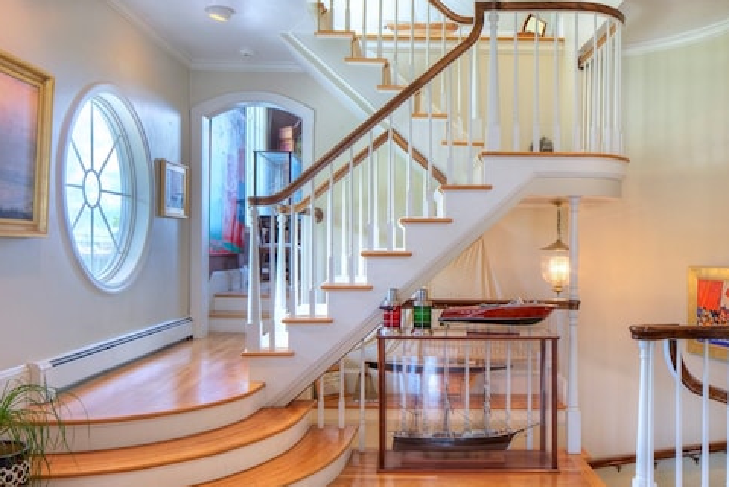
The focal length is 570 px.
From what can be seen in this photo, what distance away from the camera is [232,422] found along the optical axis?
324 centimetres

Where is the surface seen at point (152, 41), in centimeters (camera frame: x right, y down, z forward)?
(-166, -159, 471)

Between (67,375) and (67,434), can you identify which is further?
(67,375)

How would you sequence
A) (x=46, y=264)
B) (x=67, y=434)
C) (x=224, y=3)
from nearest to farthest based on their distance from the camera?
(x=67, y=434)
(x=46, y=264)
(x=224, y=3)

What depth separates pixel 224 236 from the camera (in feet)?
23.2

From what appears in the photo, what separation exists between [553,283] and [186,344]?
316cm

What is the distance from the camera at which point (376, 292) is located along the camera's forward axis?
3.51m

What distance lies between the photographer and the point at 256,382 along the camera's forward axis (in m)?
3.52

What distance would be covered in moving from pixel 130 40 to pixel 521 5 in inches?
110

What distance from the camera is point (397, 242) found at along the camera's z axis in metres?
4.96

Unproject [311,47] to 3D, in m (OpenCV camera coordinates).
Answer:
(-0.40, -1.52, 4.54)

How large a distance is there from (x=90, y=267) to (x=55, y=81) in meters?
1.24

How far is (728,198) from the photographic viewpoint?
4056 millimetres

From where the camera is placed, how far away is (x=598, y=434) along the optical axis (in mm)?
4592

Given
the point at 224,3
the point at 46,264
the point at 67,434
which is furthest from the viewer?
the point at 224,3

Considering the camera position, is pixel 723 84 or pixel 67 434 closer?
pixel 67 434

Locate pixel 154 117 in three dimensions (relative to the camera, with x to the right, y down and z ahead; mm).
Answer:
(-1675, -1005, 4767)

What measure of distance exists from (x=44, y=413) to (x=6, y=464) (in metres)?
0.34

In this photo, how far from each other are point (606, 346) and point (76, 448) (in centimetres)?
387

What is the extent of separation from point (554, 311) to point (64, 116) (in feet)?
10.6

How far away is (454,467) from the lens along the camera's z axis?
3266 mm

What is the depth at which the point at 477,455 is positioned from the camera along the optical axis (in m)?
3.40

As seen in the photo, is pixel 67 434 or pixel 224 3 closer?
pixel 67 434
